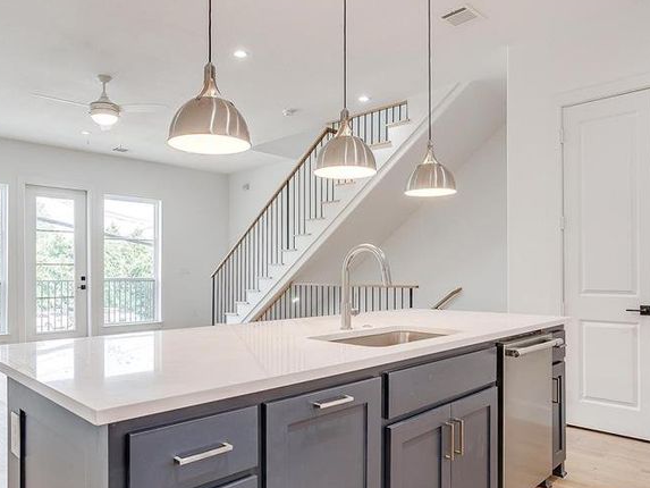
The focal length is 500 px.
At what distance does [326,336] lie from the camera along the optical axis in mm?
2078

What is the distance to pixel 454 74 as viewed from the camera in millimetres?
4536

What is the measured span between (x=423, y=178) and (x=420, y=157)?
2.60 metres

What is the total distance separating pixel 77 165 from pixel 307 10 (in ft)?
17.2

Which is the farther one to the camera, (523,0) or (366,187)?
(366,187)

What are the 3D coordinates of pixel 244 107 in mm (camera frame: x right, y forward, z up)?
(-861, 5450, 1453)

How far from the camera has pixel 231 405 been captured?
1.18 m

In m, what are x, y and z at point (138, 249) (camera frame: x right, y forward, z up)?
(-3.03, 8.14, -0.10)

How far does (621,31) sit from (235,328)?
10.9 feet

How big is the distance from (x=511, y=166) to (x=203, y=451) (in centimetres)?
358

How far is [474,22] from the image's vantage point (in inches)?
143

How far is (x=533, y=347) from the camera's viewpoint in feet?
7.48

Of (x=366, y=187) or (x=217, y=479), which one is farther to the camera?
(x=366, y=187)

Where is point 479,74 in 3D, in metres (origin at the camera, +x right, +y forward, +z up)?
(1.37, 4.50, 1.49)

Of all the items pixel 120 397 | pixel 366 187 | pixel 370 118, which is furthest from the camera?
pixel 370 118

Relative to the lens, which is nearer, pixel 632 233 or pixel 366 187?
pixel 632 233

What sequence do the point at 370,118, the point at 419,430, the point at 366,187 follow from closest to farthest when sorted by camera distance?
the point at 419,430, the point at 366,187, the point at 370,118

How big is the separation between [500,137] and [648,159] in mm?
2383

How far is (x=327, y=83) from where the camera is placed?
486 centimetres

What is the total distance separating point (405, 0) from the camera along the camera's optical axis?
3.36 meters

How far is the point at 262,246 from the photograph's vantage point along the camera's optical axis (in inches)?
270

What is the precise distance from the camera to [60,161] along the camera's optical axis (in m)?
7.24

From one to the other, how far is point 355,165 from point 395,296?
3.92 m
